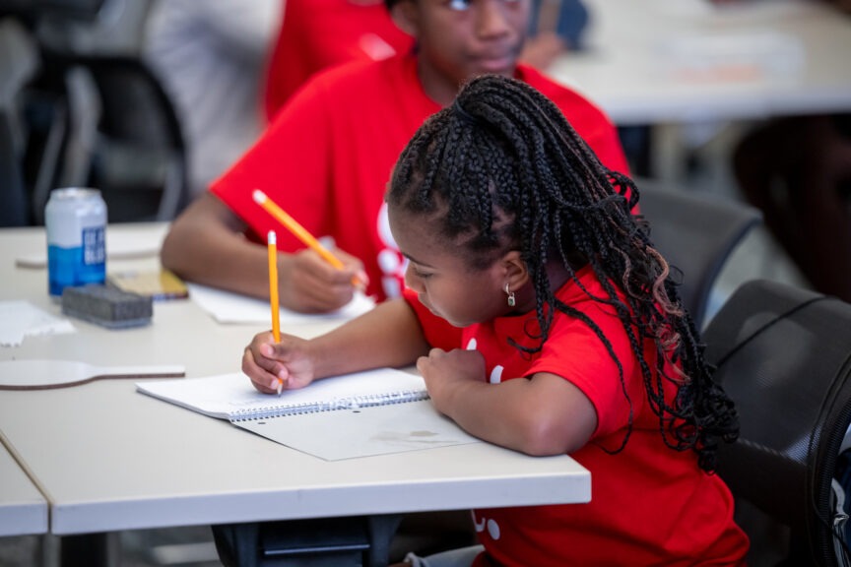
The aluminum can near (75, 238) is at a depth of 2.3 metres.
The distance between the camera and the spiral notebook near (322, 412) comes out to 1.9 metres.
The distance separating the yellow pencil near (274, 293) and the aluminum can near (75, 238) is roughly 0.4 metres.
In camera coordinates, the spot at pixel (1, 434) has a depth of 1.8 metres.
